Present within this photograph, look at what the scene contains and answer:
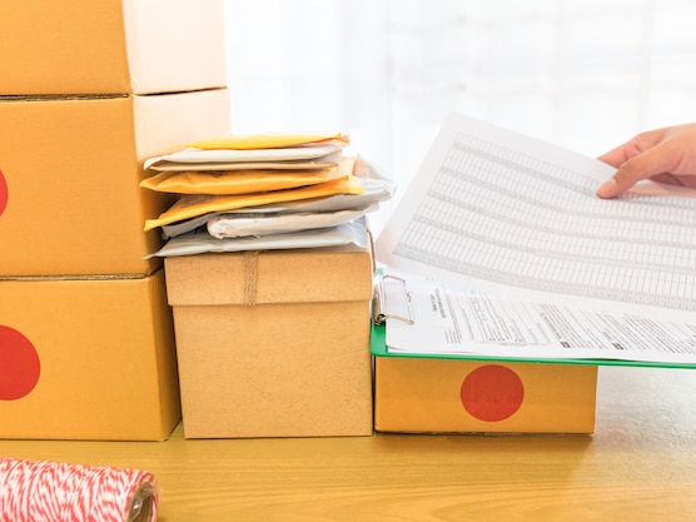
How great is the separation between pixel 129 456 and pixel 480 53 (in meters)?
1.03

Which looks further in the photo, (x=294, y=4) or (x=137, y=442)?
(x=294, y=4)

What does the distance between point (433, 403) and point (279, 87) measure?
927 mm

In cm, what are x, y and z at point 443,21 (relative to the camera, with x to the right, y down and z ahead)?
(18, -44, 136)

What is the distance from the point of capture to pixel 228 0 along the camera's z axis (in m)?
1.38

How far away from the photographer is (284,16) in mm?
1379

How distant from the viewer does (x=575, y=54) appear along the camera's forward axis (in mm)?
1372

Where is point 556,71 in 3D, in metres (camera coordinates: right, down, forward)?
(0.39, -0.35, 1.38)

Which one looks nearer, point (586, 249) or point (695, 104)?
point (586, 249)

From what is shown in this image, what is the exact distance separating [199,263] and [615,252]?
1.29 ft

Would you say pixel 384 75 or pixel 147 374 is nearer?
pixel 147 374

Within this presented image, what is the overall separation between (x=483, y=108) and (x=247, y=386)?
0.93 metres

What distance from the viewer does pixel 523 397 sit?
632 millimetres

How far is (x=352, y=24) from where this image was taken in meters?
1.37

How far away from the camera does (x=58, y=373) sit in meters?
0.64

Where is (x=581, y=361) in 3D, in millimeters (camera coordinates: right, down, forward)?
(179, 77, 571)

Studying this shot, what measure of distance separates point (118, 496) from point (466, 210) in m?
0.44

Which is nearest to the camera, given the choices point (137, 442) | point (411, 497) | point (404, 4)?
point (411, 497)

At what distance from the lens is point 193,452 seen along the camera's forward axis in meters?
0.63

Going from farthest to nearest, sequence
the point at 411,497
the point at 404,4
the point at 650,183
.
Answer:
the point at 404,4 > the point at 650,183 > the point at 411,497

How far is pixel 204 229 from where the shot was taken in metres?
0.65

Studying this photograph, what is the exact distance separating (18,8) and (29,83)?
0.06m

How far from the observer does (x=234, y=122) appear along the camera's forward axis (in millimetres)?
1445
